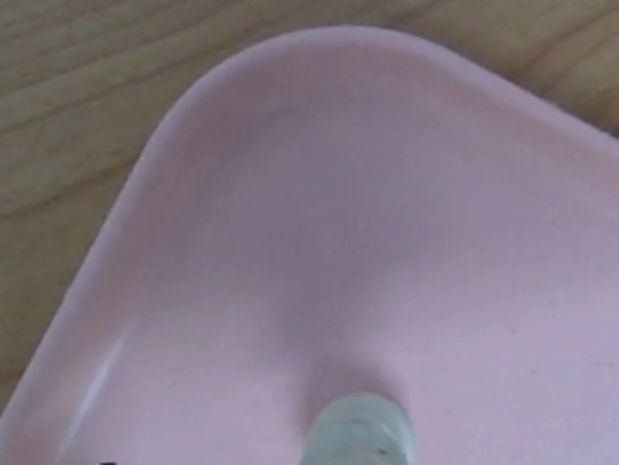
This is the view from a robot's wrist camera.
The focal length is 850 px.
Question: What is the distance between the camera and the point at (478, 196) in cm?
Answer: approx. 13.9cm

Question: What's the z-distance of the point at (233, 416) from the camera in cm?
Answer: approx. 14.3cm

Question: Can you tell how far the point at (242, 409) is from the camera in cm?
Answer: approx. 14.3cm

Question: How far is the point at (617, 242) from where the picture was taken in cm?
Answer: approx. 13.6cm

Question: Is the point at (455, 38) less than 20cm away from where the picture was taken? True or false?
Answer: true

Question: Compute the depth of the point at (544, 261) in camera coordinates. Use cm.
Answer: approx. 13.7cm

